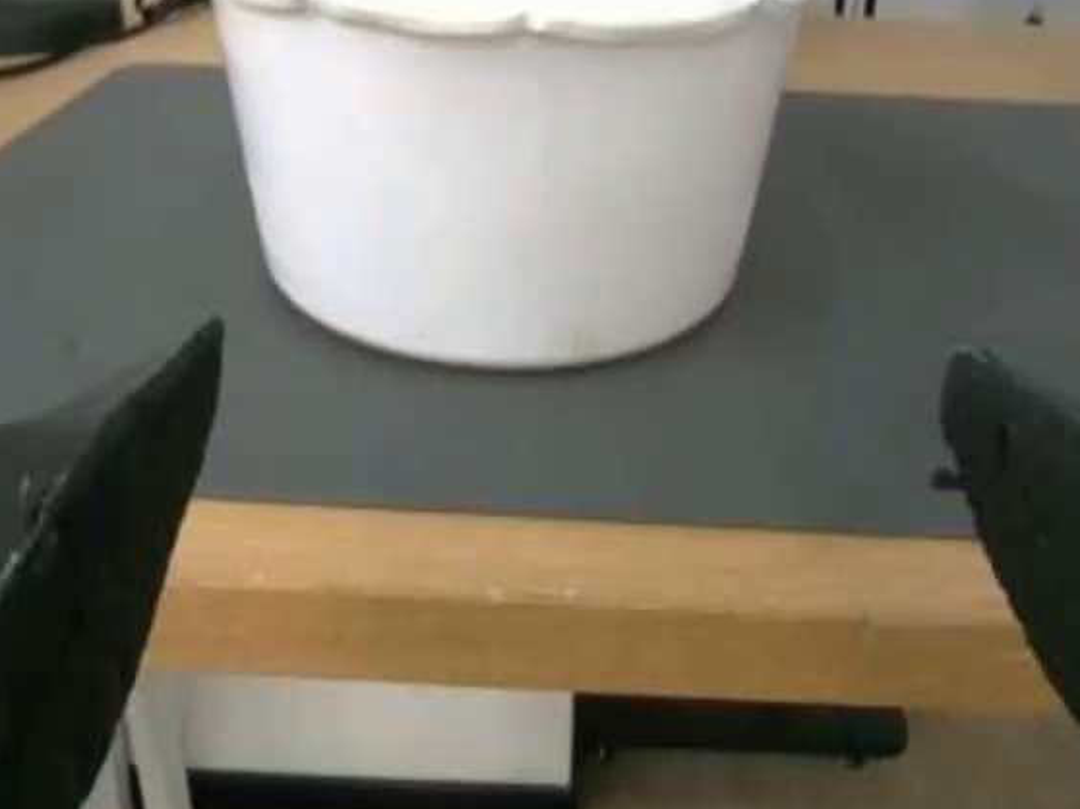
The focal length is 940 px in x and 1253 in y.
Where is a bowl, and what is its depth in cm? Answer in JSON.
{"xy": [508, 148], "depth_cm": 28.6}
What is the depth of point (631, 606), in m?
0.252
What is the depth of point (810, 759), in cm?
125.7
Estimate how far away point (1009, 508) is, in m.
0.116
